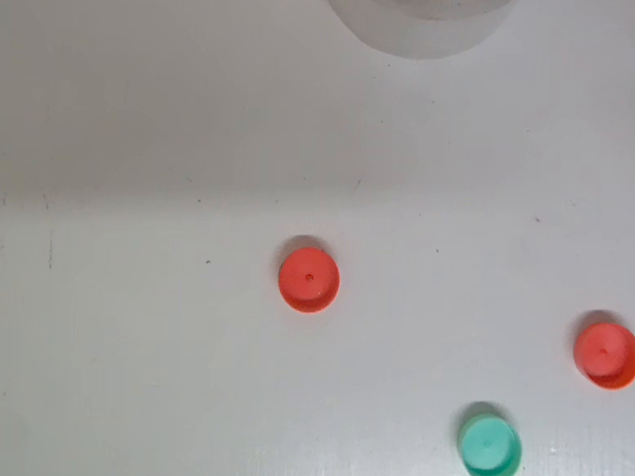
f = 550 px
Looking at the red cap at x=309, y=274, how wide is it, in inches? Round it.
about 1 inch
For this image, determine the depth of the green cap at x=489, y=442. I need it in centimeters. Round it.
about 24 centimeters
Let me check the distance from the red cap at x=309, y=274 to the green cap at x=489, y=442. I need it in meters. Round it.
about 0.10 meters
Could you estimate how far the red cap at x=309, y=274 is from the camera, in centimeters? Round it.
about 24 centimeters
